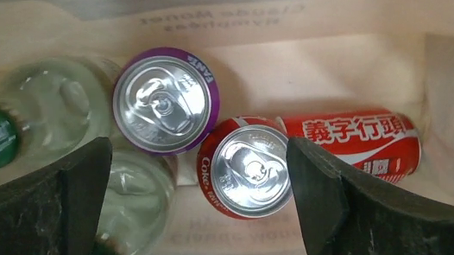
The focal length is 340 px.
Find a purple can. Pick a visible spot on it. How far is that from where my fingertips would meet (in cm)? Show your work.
Where the fingertips would meet: at (199, 143), depth ≈ 14.9 cm
Purple can: at (166, 100), depth ≈ 18.5 cm
Forward = object depth − fingertip depth = 18.5 − 14.9 = 3.6 cm
Right of the fingertips ≈ -2.0 cm
Down from the fingertips ≈ -1.9 cm
Total distance = √(forward² + right² + down²) = √(3.6² + (-2.0)² + (-1.9)²) = 4.5 cm
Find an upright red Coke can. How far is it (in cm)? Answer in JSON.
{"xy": [249, 171], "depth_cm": 19.8}
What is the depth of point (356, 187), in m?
0.09
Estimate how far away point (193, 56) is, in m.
0.19
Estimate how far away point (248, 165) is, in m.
0.20
